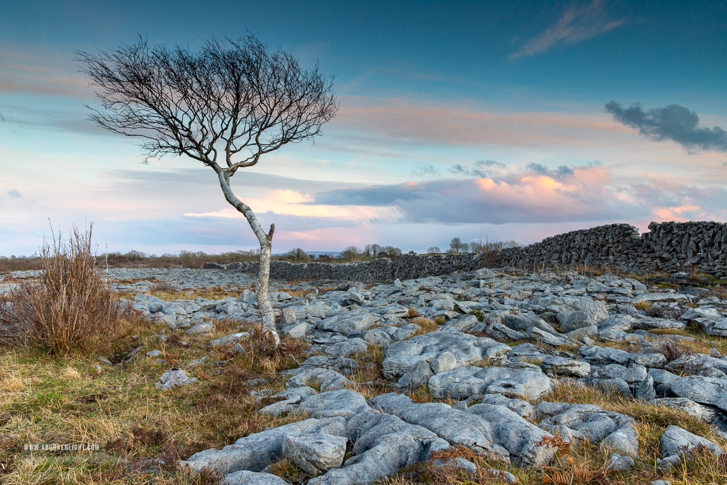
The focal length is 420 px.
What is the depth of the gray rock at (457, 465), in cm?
329.7
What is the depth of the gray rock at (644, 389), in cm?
520.3
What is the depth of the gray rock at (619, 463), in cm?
348.6
